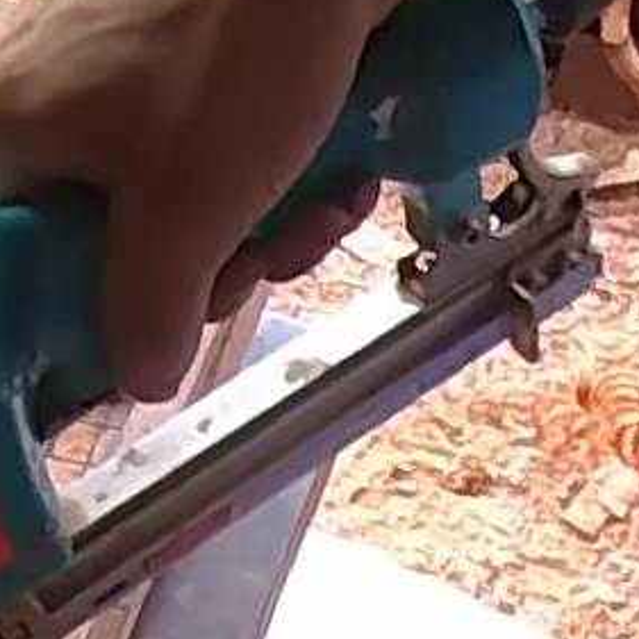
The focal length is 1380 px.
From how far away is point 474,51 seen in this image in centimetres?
31.4

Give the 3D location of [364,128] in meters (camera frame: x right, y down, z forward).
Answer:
(0.010, -0.042, 0.316)

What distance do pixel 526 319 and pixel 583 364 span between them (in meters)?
1.19

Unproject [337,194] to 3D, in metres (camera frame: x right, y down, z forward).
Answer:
(0.004, -0.028, 0.322)

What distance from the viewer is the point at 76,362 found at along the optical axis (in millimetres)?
315

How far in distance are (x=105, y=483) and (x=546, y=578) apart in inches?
43.78

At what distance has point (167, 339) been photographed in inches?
11.63

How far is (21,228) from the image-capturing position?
0.952ft

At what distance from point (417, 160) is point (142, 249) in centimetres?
7.8

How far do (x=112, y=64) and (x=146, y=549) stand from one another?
146 mm

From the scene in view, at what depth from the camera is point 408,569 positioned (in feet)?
4.63

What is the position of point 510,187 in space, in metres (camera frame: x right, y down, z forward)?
(0.054, -0.037, 0.398)

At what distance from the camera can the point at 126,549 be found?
0.37 meters

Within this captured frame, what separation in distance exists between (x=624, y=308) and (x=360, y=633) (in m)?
0.53

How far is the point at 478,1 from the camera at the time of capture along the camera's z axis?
0.31 m

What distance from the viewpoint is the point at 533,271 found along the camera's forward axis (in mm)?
401

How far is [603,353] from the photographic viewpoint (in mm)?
1586
